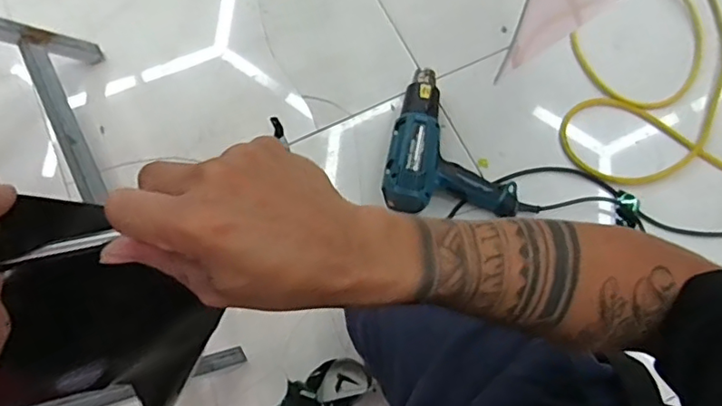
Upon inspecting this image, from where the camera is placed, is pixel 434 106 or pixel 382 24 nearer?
pixel 434 106

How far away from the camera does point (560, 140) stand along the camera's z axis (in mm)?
902

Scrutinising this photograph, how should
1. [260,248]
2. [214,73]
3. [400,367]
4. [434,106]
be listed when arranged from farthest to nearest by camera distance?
1. [214,73]
2. [434,106]
3. [400,367]
4. [260,248]

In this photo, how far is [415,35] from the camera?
0.963m

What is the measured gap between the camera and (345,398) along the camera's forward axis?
2.611 feet

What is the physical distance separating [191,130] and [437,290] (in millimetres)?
784

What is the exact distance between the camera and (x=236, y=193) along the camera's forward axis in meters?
0.245

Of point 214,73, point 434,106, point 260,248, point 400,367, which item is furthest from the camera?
point 214,73

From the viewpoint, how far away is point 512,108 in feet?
2.938

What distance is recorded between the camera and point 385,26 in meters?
0.989

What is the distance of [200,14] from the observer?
103.9cm

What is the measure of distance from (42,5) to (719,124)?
4.026 ft

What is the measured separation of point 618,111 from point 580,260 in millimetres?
691

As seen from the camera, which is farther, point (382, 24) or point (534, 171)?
point (382, 24)

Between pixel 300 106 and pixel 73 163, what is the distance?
0.343 m

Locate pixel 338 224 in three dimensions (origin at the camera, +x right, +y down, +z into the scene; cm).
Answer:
(-1.0, 1.0, 27.2)

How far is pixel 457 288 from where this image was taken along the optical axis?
0.287 meters

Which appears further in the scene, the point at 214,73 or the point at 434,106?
the point at 214,73

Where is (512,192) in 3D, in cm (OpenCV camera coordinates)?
(23.2, -1.6, 85.8)

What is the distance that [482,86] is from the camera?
885 mm

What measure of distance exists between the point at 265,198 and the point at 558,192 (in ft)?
2.354

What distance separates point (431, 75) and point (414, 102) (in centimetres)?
5.8

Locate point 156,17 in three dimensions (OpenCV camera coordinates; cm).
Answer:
(-36.4, -33.2, 104.8)
